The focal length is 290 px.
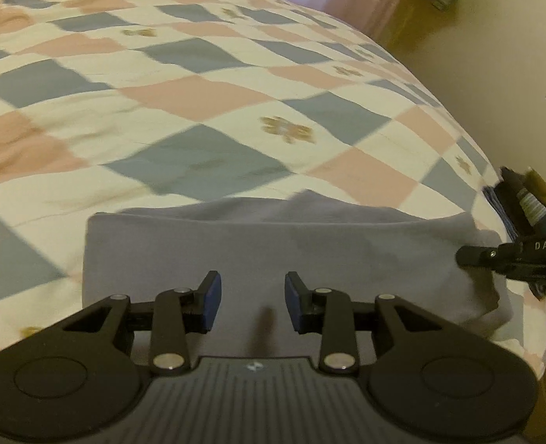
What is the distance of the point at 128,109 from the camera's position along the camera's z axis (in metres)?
0.312

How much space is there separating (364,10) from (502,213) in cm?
169.5

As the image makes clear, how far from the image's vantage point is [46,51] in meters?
0.307

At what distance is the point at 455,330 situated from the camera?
0.221 feet

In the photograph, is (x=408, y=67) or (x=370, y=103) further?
(x=408, y=67)

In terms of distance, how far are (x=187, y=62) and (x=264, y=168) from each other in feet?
0.823

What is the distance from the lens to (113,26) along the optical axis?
1.354 ft

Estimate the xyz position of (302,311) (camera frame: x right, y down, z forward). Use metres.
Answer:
(0.011, 0.032, 0.101)

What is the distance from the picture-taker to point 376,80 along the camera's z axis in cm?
62.8

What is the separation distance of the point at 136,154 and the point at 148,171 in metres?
0.029

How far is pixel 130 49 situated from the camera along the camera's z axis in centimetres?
38.3

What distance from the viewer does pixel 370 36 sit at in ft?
5.566

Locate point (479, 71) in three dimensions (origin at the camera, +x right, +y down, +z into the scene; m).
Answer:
(1.350, -0.931, 1.345)

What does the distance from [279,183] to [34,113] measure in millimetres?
305

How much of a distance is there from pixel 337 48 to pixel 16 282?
0.940 meters

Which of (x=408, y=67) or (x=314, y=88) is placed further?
(x=408, y=67)

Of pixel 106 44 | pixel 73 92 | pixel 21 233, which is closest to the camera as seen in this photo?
pixel 21 233

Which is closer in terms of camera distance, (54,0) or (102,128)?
(102,128)

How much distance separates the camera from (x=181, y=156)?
0.300 m

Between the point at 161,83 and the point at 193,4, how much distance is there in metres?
0.459

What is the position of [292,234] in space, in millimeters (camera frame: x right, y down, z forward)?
(13, 9, 199)

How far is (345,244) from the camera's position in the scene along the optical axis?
0.666ft

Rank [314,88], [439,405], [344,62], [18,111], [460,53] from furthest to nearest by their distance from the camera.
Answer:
1. [460,53]
2. [344,62]
3. [314,88]
4. [18,111]
5. [439,405]
